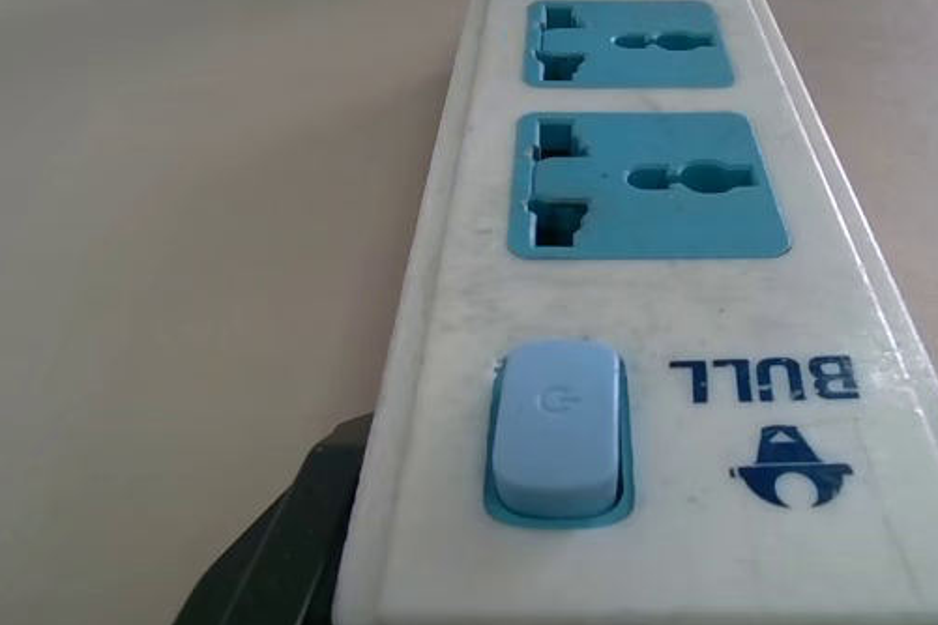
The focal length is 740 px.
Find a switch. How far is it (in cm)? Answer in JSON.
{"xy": [556, 435], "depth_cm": 6.5}
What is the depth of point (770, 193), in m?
0.09
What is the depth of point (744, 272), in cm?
8.4
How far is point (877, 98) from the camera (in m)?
0.18
